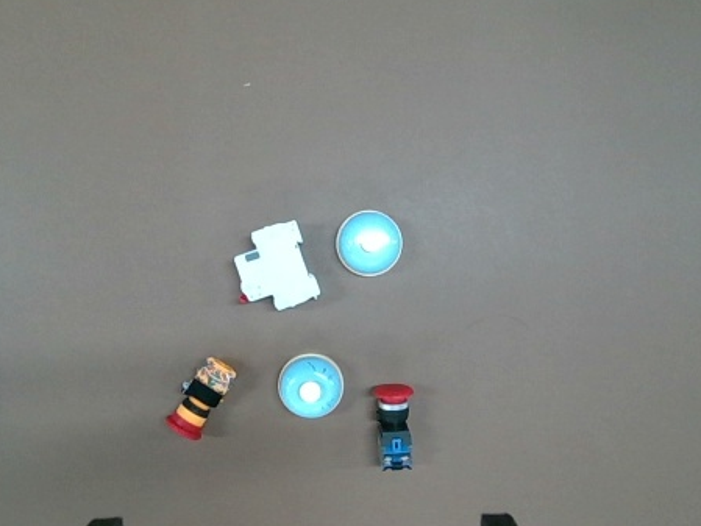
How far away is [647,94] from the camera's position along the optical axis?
613mm

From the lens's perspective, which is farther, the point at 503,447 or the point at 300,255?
the point at 503,447

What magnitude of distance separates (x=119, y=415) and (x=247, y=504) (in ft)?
0.51

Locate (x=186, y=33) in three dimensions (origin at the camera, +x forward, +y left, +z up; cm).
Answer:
(59.7, 15.9, 22.1)

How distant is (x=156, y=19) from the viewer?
59.6 cm

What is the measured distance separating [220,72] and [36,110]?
18.2 cm

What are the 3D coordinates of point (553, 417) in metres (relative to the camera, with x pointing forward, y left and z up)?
(0.606, -0.206, -0.157)

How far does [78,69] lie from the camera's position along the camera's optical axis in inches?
23.33

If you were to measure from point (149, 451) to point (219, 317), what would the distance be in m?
0.15

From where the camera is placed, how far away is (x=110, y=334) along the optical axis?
1.935 feet

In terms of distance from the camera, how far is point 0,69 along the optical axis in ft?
1.94

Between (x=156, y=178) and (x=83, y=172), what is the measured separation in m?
0.07

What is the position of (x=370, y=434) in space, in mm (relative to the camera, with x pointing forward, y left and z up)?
(599, -20, -173)

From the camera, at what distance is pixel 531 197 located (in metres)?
0.61

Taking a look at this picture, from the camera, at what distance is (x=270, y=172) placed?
598 mm

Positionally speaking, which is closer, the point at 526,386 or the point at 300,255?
the point at 300,255

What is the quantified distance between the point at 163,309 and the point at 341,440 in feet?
0.72

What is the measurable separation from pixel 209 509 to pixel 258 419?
10.6 centimetres

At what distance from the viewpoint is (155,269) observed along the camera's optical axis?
23.33 inches

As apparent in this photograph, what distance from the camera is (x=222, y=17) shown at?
0.60 m

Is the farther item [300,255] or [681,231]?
[681,231]
